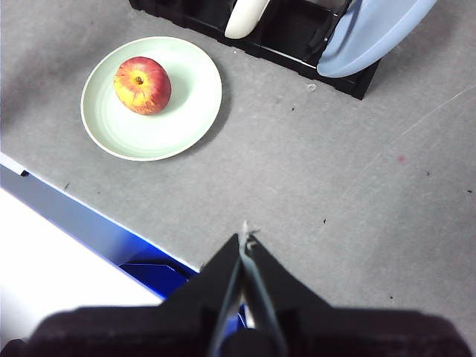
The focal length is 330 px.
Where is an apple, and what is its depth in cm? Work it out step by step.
Pixel: (143, 87)
Opposite edges: (142, 56), (142, 114)
Size in the image = 114 − 56 = 58 px
Physical size ≈ 7.3 cm
Depth = focal length × physical size ÷ size in the image = 330 × 7.3 ÷ 58 = 41.5 cm
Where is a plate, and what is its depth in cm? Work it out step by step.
Pixel: (129, 135)
Opposite edges: (81, 98), (221, 98)
Size in the image = 221 − 81 = 140 px
Physical size ≈ 19.8 cm
Depth = focal length × physical size ÷ size in the image = 330 × 19.8 ÷ 140 = 46.7 cm
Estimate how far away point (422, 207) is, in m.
0.422
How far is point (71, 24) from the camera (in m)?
0.552
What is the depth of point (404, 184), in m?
0.433
